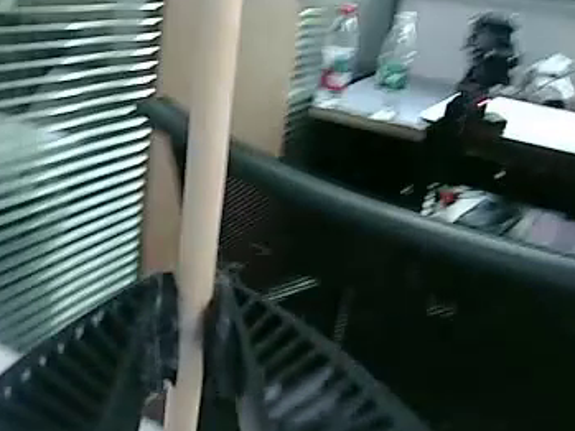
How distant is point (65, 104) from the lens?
3.356 ft

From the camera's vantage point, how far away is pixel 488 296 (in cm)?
55.1

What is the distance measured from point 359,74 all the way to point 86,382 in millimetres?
1918

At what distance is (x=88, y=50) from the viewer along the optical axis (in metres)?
1.03

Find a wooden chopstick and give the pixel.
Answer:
(213, 35)

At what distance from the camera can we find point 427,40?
7.284ft

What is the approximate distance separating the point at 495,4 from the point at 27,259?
1595 millimetres

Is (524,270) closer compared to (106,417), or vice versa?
(106,417)

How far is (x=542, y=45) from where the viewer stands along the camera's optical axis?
2.12 metres

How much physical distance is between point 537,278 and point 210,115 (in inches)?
16.45

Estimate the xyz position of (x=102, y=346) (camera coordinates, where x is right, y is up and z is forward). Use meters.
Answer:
(-0.027, -0.019, 0.109)

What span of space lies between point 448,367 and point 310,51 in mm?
1164

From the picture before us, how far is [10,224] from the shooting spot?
992 millimetres

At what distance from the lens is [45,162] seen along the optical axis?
40.15 inches

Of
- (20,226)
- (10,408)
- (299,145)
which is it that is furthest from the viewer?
(299,145)

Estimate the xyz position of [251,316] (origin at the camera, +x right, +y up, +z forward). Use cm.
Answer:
(-0.6, -1.6, 12.0)

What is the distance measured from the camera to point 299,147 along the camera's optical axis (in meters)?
1.64

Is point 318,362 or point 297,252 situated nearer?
point 318,362
